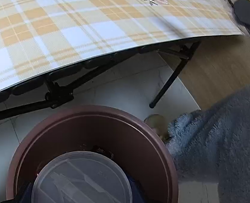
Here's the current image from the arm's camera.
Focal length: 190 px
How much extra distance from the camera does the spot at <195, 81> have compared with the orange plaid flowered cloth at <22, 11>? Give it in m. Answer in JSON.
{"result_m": 0.700}

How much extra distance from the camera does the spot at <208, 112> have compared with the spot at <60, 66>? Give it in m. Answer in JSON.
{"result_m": 0.243}

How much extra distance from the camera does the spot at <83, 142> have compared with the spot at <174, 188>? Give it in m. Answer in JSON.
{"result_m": 0.100}

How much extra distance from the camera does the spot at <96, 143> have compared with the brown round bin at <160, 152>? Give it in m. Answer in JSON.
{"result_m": 0.084}

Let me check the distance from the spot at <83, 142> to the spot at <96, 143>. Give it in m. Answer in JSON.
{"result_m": 0.027}

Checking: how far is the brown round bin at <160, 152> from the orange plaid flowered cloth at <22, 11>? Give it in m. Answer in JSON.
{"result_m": 0.279}

